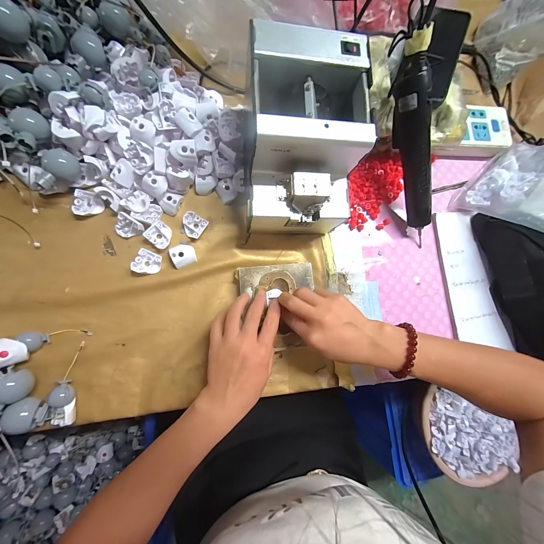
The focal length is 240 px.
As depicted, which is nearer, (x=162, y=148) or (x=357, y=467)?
(x=162, y=148)

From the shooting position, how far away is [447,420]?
0.678 metres

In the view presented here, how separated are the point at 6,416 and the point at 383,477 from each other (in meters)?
1.515

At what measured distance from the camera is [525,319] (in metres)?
0.393

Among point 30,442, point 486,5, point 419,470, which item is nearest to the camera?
point 30,442

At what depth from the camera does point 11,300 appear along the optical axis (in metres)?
0.304

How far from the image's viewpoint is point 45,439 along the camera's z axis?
1.720 feet

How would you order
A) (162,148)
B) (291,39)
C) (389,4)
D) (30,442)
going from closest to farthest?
(291,39)
(162,148)
(389,4)
(30,442)

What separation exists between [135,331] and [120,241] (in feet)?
0.408

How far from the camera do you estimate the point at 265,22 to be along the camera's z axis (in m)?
0.244

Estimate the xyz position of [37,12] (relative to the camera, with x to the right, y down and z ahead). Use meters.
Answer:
(-0.285, -0.315, 0.294)

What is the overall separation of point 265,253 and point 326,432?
312 mm

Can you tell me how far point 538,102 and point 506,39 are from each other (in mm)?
140

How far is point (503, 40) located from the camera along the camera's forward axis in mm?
480

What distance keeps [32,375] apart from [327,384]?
0.373 meters

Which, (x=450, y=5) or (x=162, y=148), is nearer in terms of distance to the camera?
(x=162, y=148)

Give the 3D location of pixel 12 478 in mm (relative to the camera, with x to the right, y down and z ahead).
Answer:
(-540, 430, 504)

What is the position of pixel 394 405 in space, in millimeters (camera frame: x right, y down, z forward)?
(395, 432, 784)

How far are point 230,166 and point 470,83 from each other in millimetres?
568

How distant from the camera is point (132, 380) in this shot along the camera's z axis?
318 millimetres

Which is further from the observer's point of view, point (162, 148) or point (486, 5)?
point (486, 5)

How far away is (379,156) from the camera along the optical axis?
415 mm

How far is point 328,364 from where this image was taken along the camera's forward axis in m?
0.358
